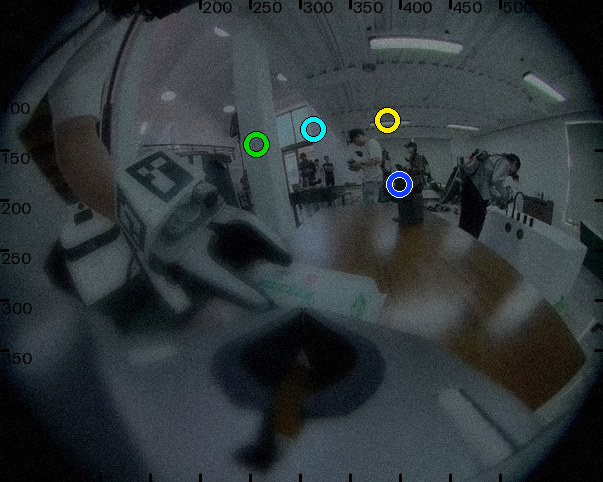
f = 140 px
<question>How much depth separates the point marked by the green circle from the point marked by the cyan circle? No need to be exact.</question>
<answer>About 145 inches</answer>
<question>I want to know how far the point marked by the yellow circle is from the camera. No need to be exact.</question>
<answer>About 119 inches</answer>
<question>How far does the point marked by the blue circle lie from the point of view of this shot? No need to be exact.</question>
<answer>About 17 inches</answer>
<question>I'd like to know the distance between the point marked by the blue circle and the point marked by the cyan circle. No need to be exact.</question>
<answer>About 227 inches</answer>
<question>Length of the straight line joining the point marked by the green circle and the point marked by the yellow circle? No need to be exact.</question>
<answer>About 175 inches</answer>
